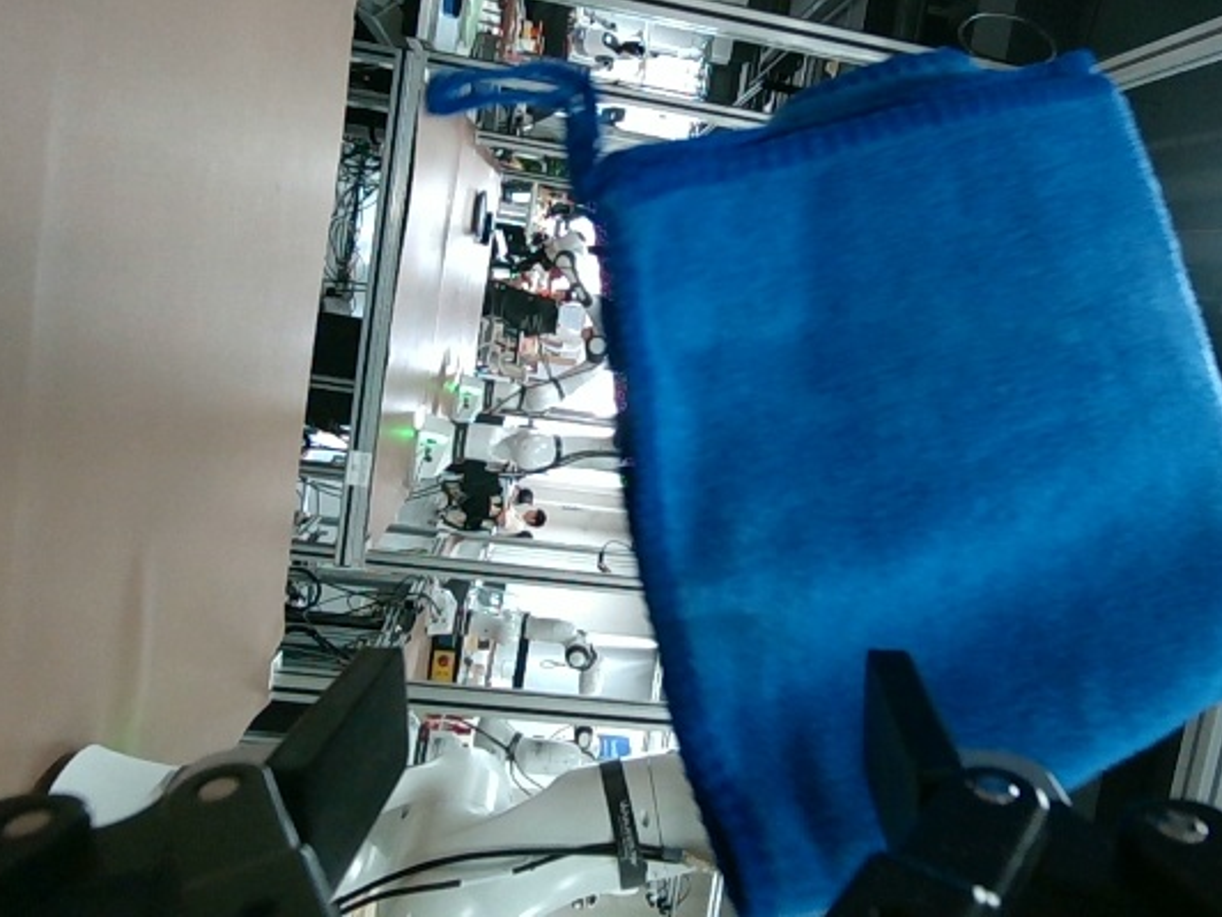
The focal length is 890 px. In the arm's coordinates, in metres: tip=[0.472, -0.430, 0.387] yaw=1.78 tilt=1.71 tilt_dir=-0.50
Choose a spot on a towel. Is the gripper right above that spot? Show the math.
Towel: pixel (940, 412)
Going straight down, the gripper lands: left of the picture
Gap right in the picture: about 0.050 m
Gap up in the picture: about -0.038 m
Picture right, in the arm's axes = (cos(yaw), sin(yaw)) = (cos(1.78), sin(1.78)) = (-0.208, 0.978)
Picture up, in the arm's axes = (-sin(yaw), cos(yaw)) = (-0.978, -0.208)
Move = gap right * picture right + gap up * picture up = 0.050 * (-0.208, 0.978) + (-0.038) * (-0.978, -0.208) = (0.027, 0.057) m
New position = tip + move = (0.472, -0.430) + (0.027, 0.057) = (0.499, -0.373) m
Length of the move = sqrt(0.027^2 + 0.057^2) = 0.063 m
Lined up (within 0.02 m)? 0.063 >= 0.02, so no
